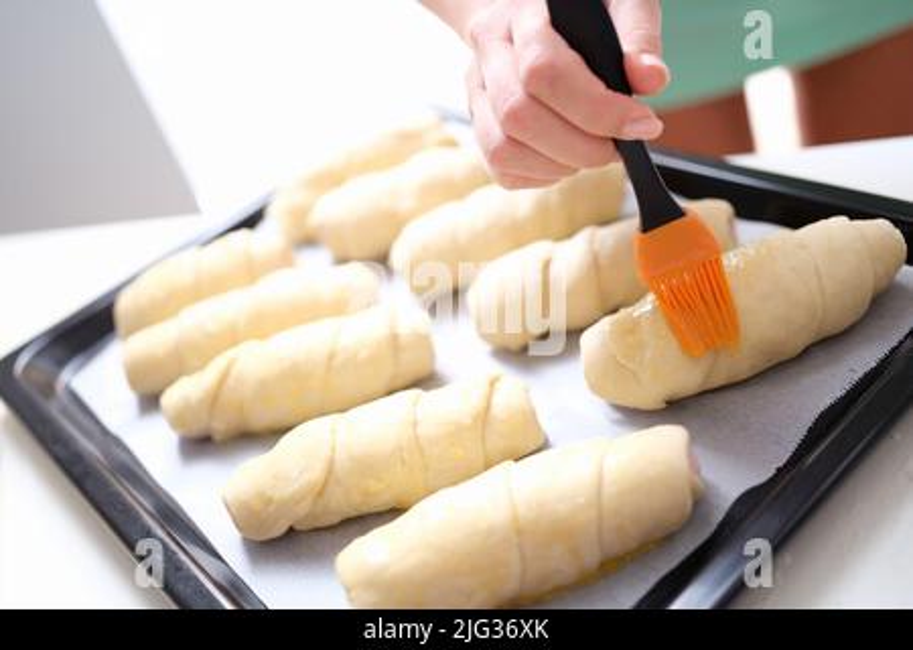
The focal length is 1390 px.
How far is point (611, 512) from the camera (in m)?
0.47
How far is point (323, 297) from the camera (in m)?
0.63
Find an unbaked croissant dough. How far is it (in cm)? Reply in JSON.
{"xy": [528, 525], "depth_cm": 47.0}
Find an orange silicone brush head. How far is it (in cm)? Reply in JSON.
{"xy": [688, 283], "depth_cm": 50.3}
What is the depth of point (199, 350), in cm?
62.3
